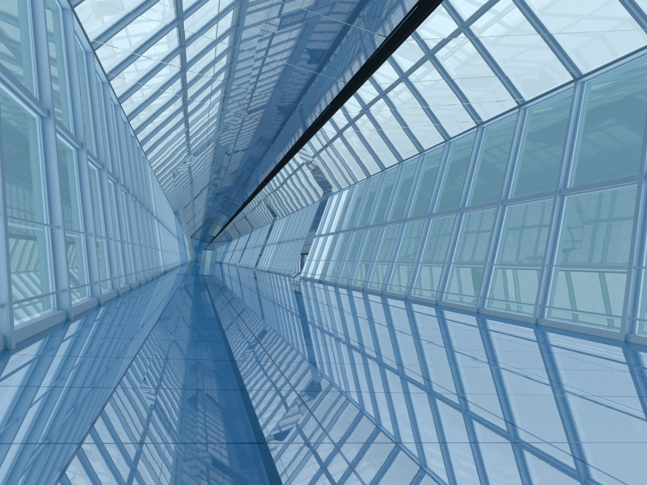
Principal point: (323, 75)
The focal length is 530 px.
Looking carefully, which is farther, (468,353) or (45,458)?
(468,353)

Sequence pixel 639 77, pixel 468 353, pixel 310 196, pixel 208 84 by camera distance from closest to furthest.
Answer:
pixel 468 353
pixel 208 84
pixel 310 196
pixel 639 77

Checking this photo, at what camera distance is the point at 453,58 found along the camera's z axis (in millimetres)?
8081

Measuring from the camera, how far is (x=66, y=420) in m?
2.34

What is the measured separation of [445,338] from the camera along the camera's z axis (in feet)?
20.3

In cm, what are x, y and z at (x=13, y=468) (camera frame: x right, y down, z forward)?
(-105, 132, 180)

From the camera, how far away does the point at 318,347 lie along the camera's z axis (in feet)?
16.0

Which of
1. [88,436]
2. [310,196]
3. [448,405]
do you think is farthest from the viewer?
[310,196]

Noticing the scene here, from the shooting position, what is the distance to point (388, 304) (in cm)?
1169

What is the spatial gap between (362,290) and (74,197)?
10.1m

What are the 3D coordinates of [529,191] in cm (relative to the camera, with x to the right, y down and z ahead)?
(1514, 852, 3937)

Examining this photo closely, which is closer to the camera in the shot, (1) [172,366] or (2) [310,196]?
(1) [172,366]

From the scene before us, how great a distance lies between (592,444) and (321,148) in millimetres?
11980

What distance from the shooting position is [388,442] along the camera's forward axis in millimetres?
2319

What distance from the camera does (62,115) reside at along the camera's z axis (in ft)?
76.4

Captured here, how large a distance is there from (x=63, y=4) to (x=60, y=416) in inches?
292

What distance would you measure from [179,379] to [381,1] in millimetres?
4276

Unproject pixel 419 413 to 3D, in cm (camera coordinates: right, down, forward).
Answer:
(50, 178, 281)

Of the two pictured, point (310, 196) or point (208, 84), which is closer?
point (208, 84)

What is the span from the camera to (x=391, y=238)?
33837 mm

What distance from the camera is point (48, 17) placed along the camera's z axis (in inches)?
1192

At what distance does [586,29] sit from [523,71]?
6.22 feet

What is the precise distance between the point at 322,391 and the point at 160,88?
9.62m
